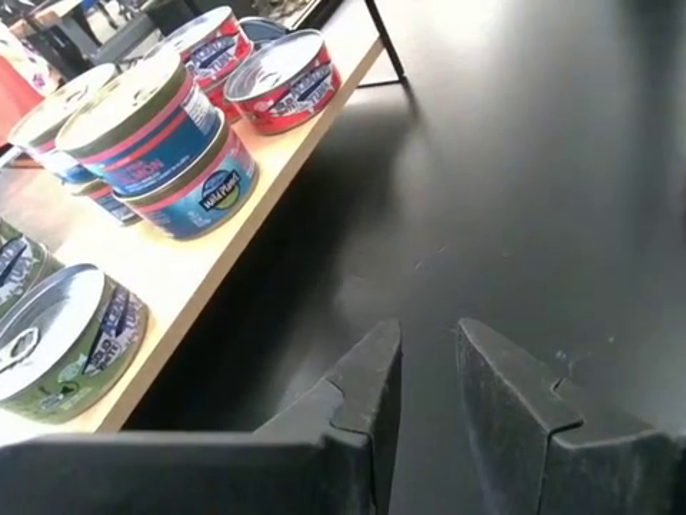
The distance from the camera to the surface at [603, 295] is 19.7 centimetres.
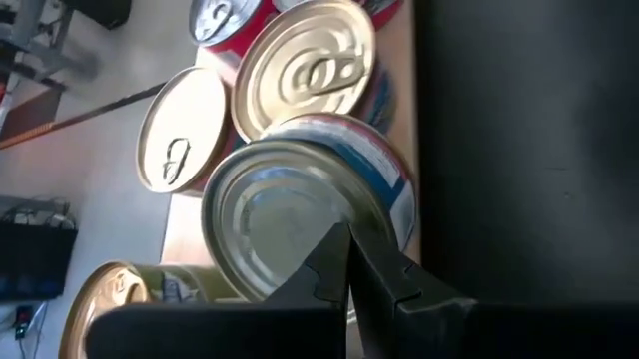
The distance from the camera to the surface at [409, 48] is 18.2 centimetres.
